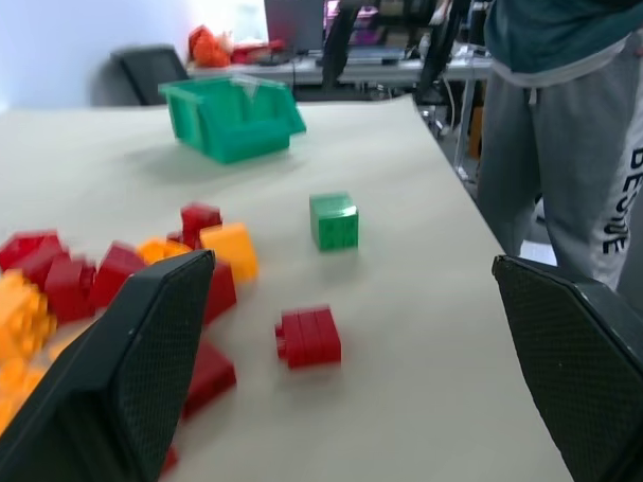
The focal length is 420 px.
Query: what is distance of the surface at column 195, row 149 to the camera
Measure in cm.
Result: 56.4 centimetres
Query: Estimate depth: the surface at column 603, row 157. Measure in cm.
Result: 68.6 centimetres
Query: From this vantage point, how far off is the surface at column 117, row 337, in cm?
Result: 6.3 centimetres
